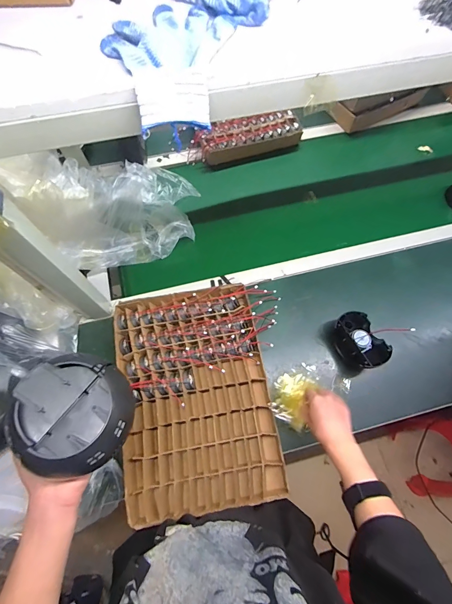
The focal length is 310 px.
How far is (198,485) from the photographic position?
641mm

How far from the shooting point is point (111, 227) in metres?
0.831

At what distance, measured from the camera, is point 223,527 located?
39.8 centimetres

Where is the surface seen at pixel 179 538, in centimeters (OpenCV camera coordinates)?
(-5.8, 29.1, 37.8)

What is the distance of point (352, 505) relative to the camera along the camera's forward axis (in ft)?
1.483

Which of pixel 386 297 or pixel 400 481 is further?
pixel 400 481

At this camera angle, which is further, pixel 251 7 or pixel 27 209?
pixel 27 209

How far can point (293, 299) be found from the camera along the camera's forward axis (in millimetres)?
800

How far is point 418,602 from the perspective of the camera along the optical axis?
30.4 centimetres

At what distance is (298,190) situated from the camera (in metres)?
0.926

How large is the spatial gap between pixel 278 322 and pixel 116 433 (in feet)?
1.712

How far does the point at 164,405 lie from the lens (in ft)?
2.137

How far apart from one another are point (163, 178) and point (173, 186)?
38mm

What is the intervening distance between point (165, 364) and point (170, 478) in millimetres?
223

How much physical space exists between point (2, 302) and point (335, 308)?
75.2cm

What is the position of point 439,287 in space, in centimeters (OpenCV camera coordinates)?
(56.8, -3.9, 81.8)

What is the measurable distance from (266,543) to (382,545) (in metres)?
0.142

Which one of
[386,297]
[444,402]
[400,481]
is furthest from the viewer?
[400,481]

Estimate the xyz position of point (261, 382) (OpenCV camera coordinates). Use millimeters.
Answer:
(80, 185, 703)

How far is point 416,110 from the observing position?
1.034m

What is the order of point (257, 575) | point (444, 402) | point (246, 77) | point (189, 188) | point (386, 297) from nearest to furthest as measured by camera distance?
point (257, 575) < point (246, 77) < point (444, 402) < point (386, 297) < point (189, 188)

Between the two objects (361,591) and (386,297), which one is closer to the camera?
(361,591)

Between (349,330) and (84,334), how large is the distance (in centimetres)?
63.0
